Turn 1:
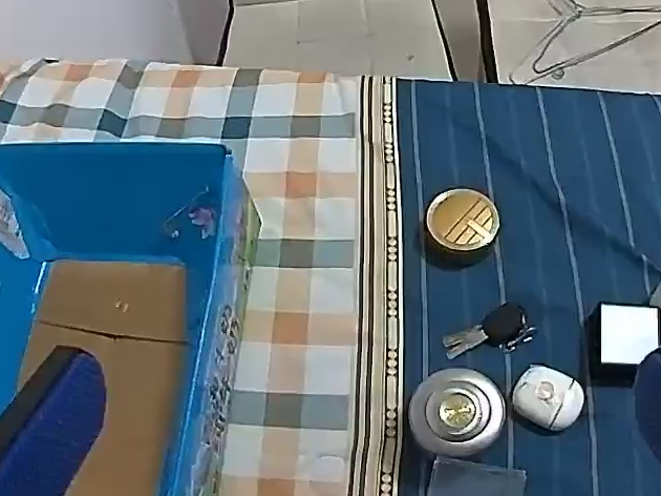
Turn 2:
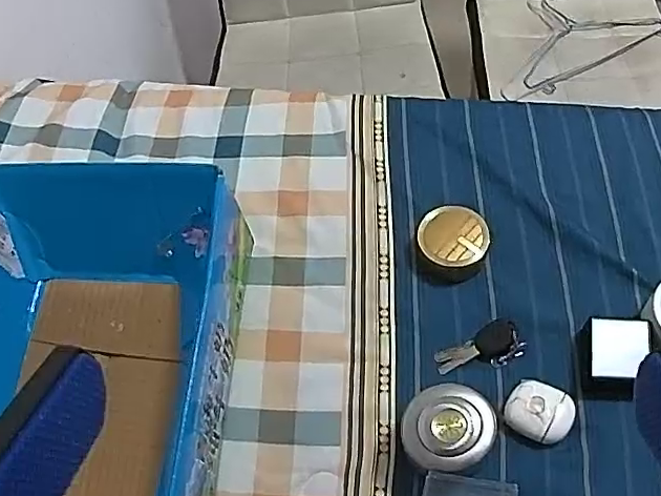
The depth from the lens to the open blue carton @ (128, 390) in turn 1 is 49cm.
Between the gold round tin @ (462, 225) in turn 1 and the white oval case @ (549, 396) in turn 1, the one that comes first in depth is the white oval case.
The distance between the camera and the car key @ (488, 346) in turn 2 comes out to 51cm.
